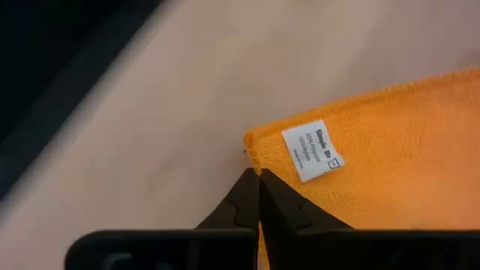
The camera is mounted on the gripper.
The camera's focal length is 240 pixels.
the white label located at 311,152 grip opening:
0.021 metres.
estimated depth of the white label located at 311,152:
0.119 metres.
